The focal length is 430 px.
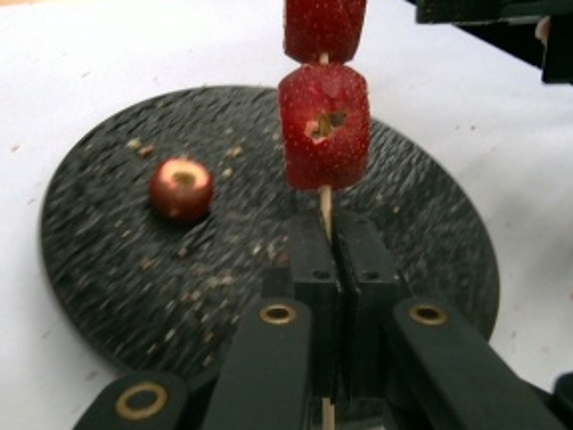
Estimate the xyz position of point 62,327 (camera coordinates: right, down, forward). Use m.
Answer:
(-0.087, 0.044, 0.165)

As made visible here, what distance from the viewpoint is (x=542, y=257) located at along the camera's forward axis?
0.816ft

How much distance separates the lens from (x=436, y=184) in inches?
9.63

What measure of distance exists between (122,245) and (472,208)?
17.6 centimetres

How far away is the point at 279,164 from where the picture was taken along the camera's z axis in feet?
0.809

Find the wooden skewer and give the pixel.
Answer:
(323, 206)

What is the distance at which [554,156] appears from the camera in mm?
335

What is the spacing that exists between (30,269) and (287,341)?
15.8 centimetres

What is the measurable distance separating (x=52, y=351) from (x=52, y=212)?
5.5 centimetres

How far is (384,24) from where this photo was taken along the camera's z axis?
1.530 ft

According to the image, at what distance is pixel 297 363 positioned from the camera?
60 millimetres

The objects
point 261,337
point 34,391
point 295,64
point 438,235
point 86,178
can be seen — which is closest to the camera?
point 261,337

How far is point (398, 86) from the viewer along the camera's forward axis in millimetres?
369

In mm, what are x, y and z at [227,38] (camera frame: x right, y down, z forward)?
(-50, -149, 367)

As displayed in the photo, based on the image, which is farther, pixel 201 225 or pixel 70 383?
pixel 201 225

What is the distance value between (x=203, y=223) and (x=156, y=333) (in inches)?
2.53

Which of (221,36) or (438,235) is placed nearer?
(438,235)

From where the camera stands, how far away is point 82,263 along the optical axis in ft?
0.540
